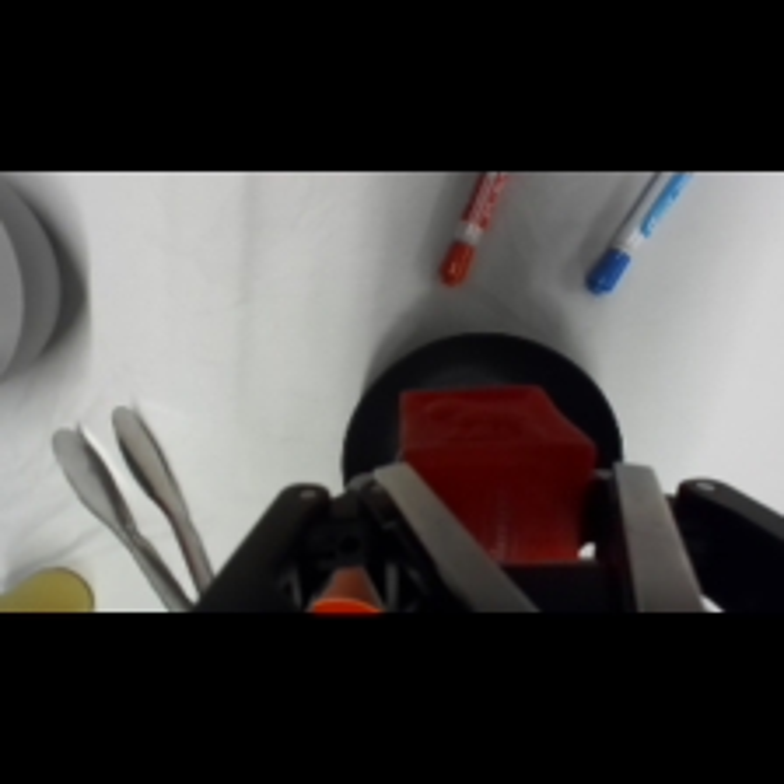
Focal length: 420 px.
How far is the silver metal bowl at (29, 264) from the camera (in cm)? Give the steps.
True span ≈ 9.6 cm
Edges: (29, 211), (29, 362)
Span in pixels = 362 - 211 = 151 px
Distance = focal length · true span / span in pixels = 420 · 9.6 / 151 = 26.7 cm
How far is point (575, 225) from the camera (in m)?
0.288
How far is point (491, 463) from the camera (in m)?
0.120
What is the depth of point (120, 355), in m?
0.322
